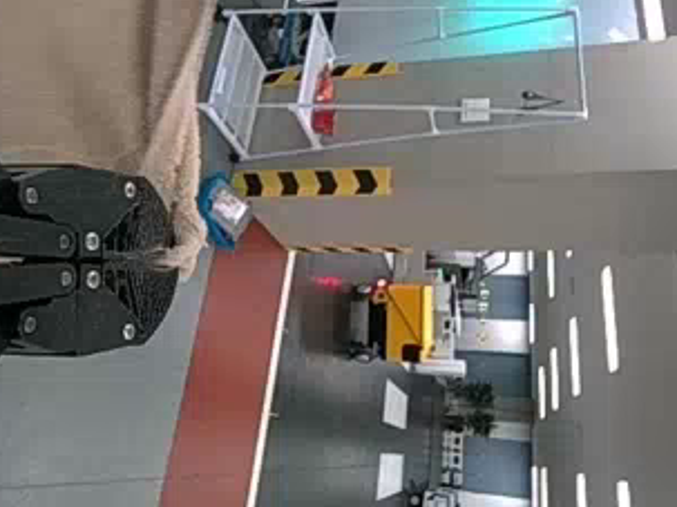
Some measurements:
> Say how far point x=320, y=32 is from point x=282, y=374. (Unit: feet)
6.7ft
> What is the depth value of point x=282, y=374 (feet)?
10.3ft
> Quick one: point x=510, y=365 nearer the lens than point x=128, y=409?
no
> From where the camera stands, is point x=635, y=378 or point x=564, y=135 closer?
point x=564, y=135
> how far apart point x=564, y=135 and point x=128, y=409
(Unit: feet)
6.6ft
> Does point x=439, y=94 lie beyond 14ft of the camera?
no
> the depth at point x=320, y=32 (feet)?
7.3ft
